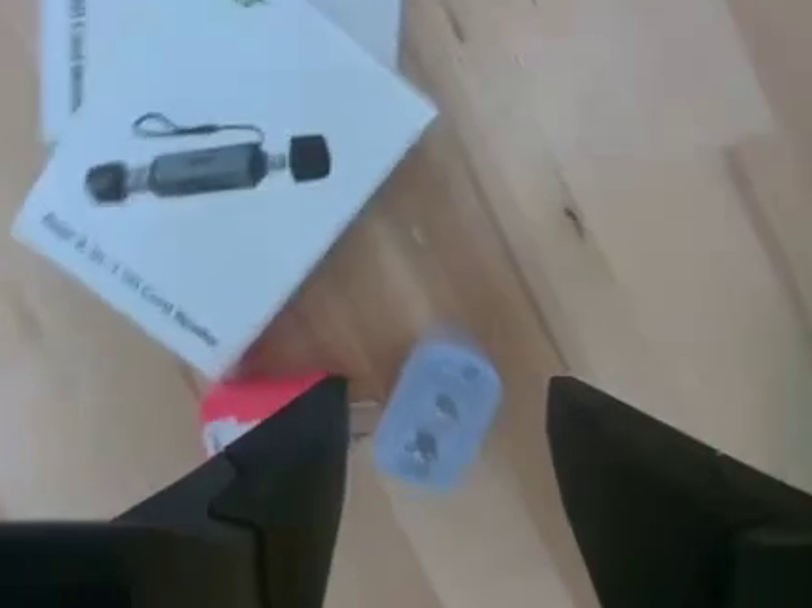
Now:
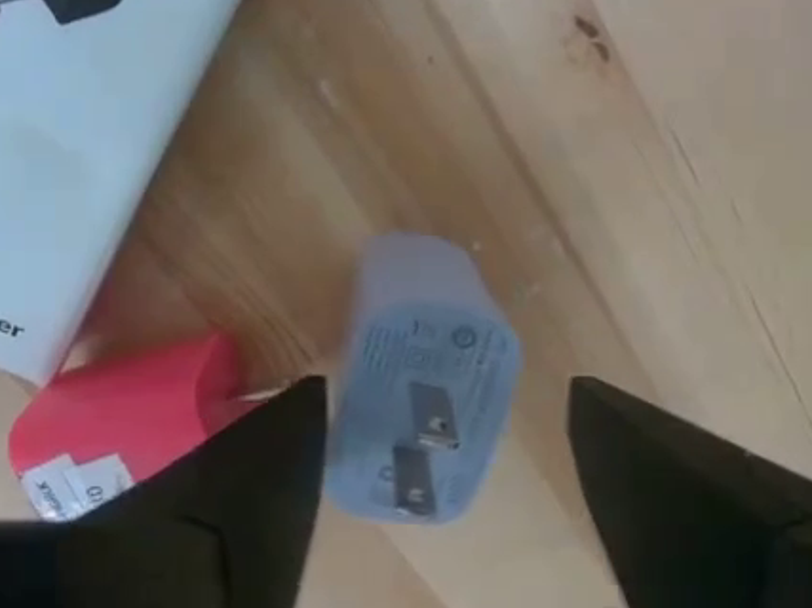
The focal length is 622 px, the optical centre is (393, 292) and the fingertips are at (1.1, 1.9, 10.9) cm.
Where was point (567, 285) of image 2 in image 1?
[544, 359]
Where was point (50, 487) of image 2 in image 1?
[216, 434]
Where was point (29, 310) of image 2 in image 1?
[227, 333]
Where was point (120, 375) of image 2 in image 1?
[266, 383]
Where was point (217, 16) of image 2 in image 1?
[371, 187]
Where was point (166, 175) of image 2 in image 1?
[319, 272]
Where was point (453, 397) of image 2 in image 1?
[458, 405]
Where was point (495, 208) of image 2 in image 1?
[506, 310]
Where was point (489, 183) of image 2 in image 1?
[504, 296]
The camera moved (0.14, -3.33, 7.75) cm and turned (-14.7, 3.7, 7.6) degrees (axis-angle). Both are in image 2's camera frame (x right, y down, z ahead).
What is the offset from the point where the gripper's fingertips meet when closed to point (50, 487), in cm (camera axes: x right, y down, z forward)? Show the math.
Same point in image 1: (216, 434)
Lens distortion: small
With the camera's turn undone = (216, 434) rotated by (14.7, -3.7, -7.6) degrees = (187, 298)
Parallax in y = 298 - 487 = -189 px
Pixels from centre = 298 - 292 = 6 px
Depth = (focal length * move down - pixels from centre * move ahead) / parallax = (622 * (-3.33) - 6 * 7.75) / (-189) = (-2071.26 - 46.5) / (-189) = -2117.76 / (-189) = 11.2 cm
Right of the camera: about -6.3 cm
Down from the camera: about 3.6 cm
From the fingertips = (right, down, depth) - fingertips = (-6.3, 3.6, 11.2) - (1.1, 1.9, 10.9) = (-7.4, 1.7, 0.3) cm
Is that point where the fingertips would close? no
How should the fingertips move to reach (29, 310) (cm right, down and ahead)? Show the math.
Same point in image 1: (227, 333)
Lens distortion: small
With the camera's turn undone = (227, 333) rotated by (14.7, -3.7, -7.6) degrees = (177, 197)
Parallax in x = 177 - 29 = 148 px
Pixels from centre = 177 - 393 = -216 px
Depth = (focal length * move right - pixels from centre * move ahead) / parallax = (622 * 0.14 - (-216) * 7.75) / 148 = (87.08 - (-1674)) / 148 = 1761.08 / 148 = 11.9 cm
Right of the camera = (x - centre x) * depth / focal length = (29 - 393) * 11.9 / 622 = -7.0 cm
Down from the camera = (y - centre y) * depth / focal length = (310 - 292) * 11.9 / 622 = 0.3 cm
From the fingertips = (right, down, depth) - fingertips = (-7.0, 0.3, 11.9) - (1.1, 1.9, 10.9) = (-8.1, -1.6, 1.0) cm
Is that point where the fingertips would close? no
